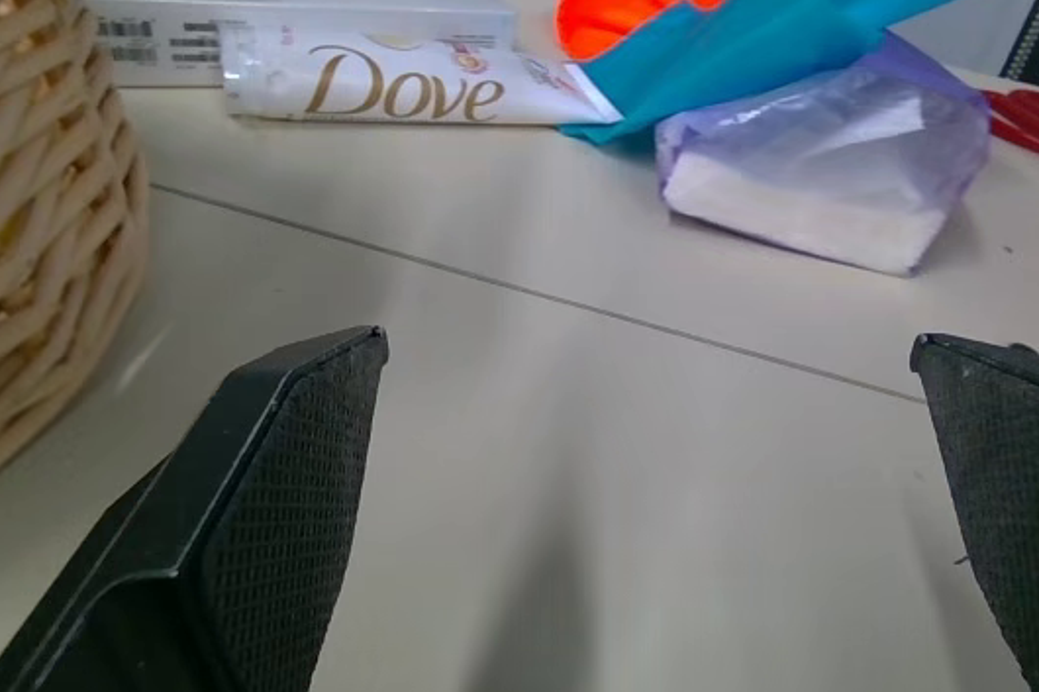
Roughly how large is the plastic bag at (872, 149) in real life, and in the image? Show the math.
Actual span ≈ 9.7 cm
Endpoints: (705, 108), (975, 175)
Span in the image = √((975 − 705)² + (175 − 108)²) = 278 px
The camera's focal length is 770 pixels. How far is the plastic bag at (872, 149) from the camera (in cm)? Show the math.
Depth = focal length × actual span / span in the image = 770 × 9.7 / 278 = 26.9 cm
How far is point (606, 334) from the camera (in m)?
0.212
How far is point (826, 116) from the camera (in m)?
0.248
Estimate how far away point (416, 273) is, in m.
0.223
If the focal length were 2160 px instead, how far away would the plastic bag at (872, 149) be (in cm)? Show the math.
Depth = focal length × actual span / span in the image = 2160 × 9.7 / 278 = 75.4 cm
